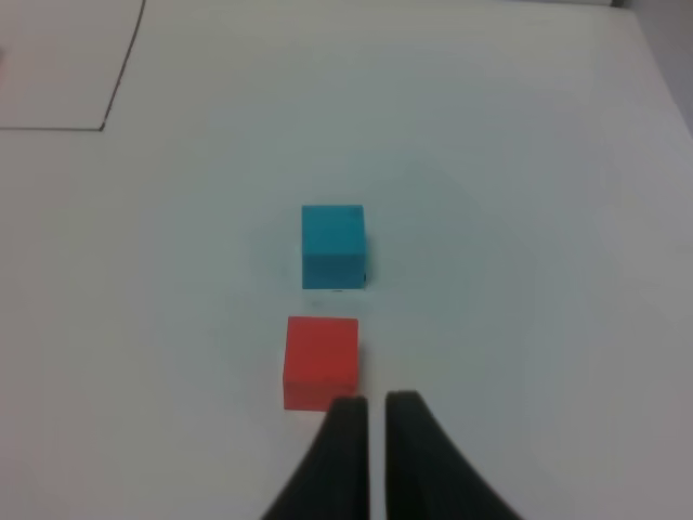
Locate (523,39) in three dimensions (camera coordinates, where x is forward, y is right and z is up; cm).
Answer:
(64.7, 17.6, 22.1)

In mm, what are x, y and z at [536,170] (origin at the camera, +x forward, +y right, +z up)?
(529, 155, 75)

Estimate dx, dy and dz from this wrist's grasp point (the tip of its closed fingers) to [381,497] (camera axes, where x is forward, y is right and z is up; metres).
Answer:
(0.241, 0.016, -0.098)

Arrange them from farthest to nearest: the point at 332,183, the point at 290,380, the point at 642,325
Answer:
the point at 332,183 → the point at 642,325 → the point at 290,380

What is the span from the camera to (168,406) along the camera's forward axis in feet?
1.255

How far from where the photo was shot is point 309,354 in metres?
0.365

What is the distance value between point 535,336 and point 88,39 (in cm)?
47.3

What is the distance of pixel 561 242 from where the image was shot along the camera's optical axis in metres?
0.482

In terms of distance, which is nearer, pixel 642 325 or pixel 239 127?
pixel 642 325

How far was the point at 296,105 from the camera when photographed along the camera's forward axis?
0.564m

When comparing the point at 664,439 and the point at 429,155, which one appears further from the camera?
the point at 429,155

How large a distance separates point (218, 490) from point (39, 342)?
148 mm

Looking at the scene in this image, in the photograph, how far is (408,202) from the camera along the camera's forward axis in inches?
19.67

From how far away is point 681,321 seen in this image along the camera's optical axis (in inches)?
17.43

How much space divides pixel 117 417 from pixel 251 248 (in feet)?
0.475

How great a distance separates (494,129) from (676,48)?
0.649 ft

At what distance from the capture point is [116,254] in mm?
451

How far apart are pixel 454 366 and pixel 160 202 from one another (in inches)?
9.60

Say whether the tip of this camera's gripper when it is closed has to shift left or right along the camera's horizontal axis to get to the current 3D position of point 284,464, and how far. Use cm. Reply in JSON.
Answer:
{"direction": "left", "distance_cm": 3.8}

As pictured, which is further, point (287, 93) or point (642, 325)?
point (287, 93)

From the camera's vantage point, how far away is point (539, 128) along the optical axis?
1.846ft

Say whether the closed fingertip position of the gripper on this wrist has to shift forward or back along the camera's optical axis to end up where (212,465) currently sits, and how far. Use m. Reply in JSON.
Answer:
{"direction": "forward", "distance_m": 0.243}

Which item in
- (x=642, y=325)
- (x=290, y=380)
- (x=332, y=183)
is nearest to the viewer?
(x=290, y=380)

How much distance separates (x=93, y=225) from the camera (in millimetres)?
465

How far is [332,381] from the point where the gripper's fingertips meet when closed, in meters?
0.241

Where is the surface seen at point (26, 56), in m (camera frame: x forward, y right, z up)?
(0.582, -0.280, 0.183)

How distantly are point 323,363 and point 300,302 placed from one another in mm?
80
